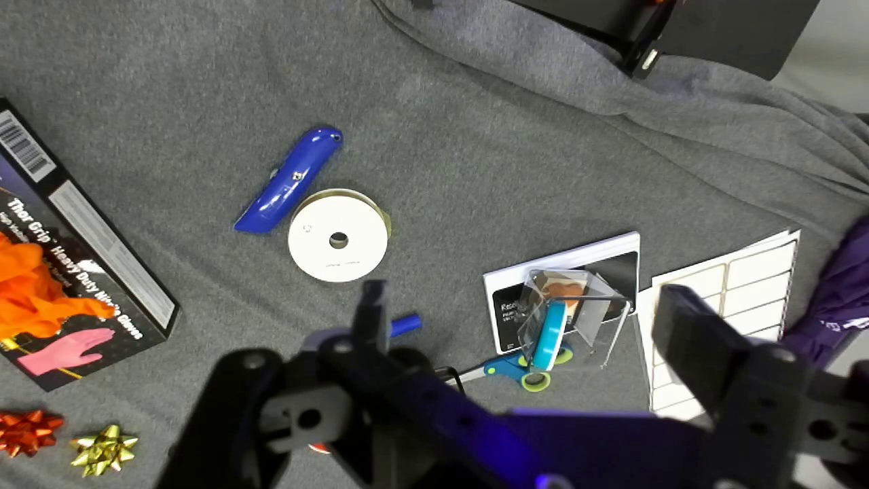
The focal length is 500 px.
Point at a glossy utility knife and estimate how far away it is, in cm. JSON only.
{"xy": [279, 199], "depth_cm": 49.1}
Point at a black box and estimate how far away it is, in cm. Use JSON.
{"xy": [52, 218], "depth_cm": 40.9}
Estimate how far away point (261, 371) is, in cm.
10.4
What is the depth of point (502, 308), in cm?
62.8
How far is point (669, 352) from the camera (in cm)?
15.3
